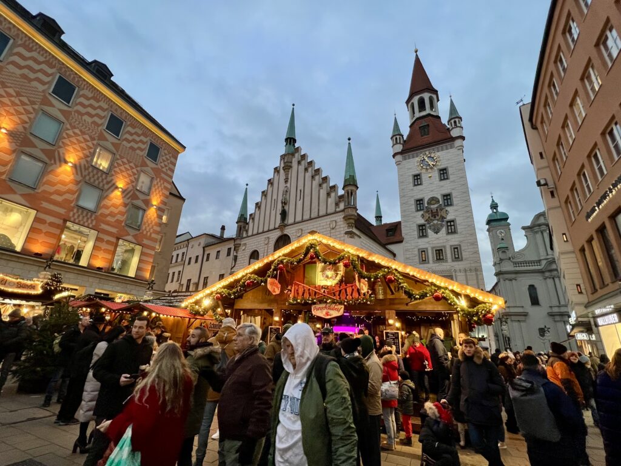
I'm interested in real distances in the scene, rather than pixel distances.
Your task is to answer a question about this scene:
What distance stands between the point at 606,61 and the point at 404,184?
2124 cm

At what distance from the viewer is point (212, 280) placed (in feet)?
112

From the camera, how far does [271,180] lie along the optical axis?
106 ft

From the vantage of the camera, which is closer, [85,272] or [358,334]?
[358,334]

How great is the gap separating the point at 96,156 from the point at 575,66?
28649 millimetres

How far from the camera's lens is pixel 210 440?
546 cm

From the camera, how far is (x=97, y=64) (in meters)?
21.1

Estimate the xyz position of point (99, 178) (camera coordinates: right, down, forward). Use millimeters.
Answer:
(-14584, -3798, 18859)

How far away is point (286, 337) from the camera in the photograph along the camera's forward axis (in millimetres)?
2482

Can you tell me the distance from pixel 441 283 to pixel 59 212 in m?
21.3

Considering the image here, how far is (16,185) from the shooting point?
49.1 ft

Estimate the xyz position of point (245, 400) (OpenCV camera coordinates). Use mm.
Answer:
(-670, 1717, 2801)

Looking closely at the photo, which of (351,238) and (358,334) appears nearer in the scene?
(358,334)

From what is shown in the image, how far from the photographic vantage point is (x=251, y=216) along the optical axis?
31.7m

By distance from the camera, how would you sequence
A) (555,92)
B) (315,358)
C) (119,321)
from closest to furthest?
(315,358)
(119,321)
(555,92)

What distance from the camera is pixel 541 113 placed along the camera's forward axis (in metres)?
18.7

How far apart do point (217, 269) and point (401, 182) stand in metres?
25.2

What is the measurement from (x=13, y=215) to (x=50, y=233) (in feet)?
5.86

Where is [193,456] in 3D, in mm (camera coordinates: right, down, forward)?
(-2020, 3866, 4715)

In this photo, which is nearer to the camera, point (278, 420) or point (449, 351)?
point (278, 420)

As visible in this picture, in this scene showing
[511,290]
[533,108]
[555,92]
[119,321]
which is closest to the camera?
[119,321]

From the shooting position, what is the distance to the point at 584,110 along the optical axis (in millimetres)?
13000

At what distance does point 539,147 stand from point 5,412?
97.7 ft
